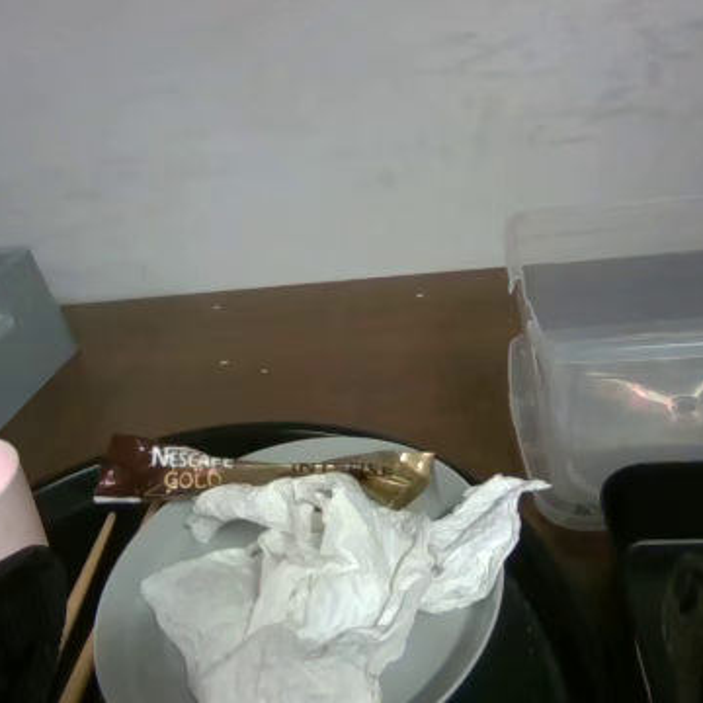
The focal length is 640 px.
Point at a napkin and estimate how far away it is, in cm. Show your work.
Position in the image: (327, 567)
Edges: (141, 587), (498, 587)
Apparent size = 498 - 141 = 357 px
Actual size ≈ 17.2 cm
Depth = focal length * actual size / apparent size = 640 * 17.2 / 357 = 30.8 cm
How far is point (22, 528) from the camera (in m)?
0.285
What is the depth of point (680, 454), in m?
0.293
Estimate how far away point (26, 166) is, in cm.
62.8
